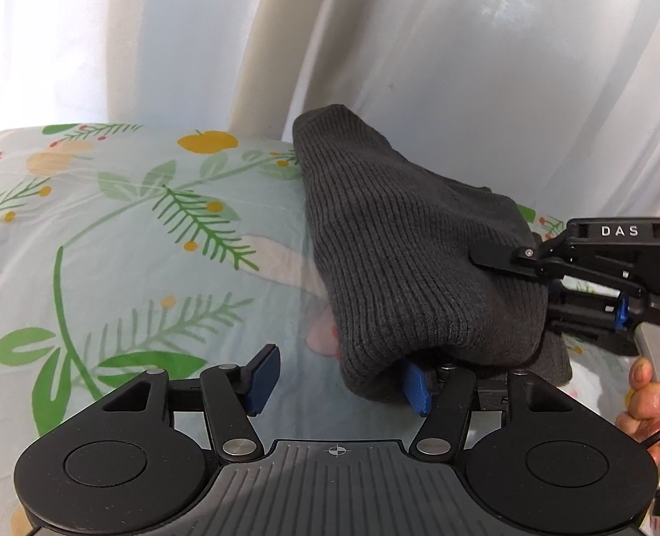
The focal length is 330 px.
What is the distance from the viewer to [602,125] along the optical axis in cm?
34.9

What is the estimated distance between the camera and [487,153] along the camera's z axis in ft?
1.354

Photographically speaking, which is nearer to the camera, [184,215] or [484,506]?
[484,506]

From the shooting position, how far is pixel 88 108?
0.296m

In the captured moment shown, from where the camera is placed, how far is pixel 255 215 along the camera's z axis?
0.247 meters

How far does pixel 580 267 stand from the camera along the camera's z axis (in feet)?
0.446

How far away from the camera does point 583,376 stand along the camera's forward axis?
213 millimetres

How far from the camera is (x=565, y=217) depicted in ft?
1.603

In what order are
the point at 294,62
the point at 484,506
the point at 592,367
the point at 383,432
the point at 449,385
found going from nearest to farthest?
the point at 484,506
the point at 449,385
the point at 383,432
the point at 592,367
the point at 294,62

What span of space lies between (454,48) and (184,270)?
36.6 centimetres

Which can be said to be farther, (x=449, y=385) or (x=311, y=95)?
(x=311, y=95)

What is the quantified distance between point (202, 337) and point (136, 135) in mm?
258

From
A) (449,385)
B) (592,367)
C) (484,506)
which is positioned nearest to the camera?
(484,506)

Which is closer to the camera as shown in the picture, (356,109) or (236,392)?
(236,392)

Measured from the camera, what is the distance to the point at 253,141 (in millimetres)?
326

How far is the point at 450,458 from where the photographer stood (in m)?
0.056

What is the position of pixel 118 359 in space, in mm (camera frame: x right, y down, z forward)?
(-111, 47, 143)

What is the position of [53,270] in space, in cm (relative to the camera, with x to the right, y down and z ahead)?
(-18.5, 0.1, 16.3)

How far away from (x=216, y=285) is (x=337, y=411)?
0.104 metres

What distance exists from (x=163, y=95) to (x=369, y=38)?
0.242 metres

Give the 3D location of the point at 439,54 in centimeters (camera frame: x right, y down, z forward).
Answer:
(12.5, -24.8, 30.9)

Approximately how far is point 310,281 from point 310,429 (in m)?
0.098

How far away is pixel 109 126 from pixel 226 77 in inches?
5.86
